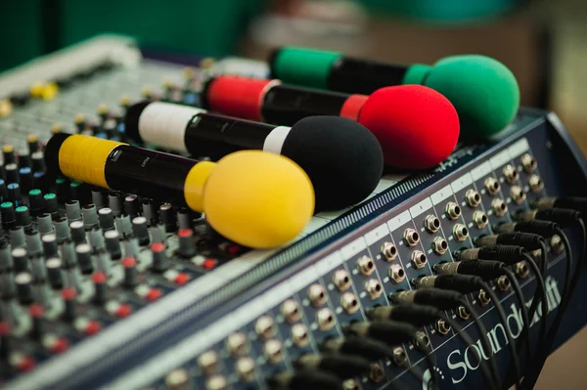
* **d(the microphone windscreen at (475, 92), the microphone at (200, 186)):** 29.2cm
* **the microphone windscreen at (475, 92) width:** 7.1cm
* **foreground pick, the black foam microphone head at (336, 159) vs the green microphone body at (445, 76):** the black foam microphone head
* **the black foam microphone head at (336, 159) physical width:** 8.0cm
